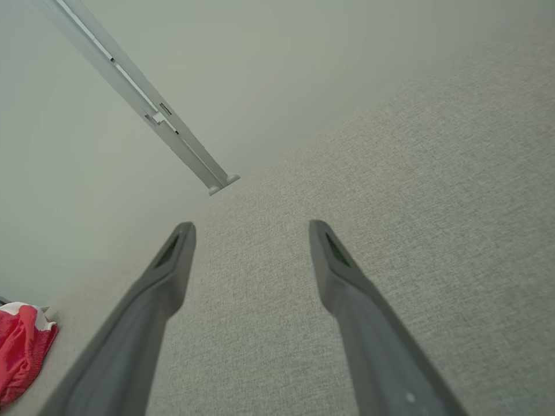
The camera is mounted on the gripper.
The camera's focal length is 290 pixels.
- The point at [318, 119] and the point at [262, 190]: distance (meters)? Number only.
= 0.442
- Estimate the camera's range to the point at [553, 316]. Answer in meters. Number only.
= 0.154
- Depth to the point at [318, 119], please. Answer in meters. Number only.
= 0.751
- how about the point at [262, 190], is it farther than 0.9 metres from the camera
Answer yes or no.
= no
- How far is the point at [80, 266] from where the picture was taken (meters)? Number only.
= 0.962
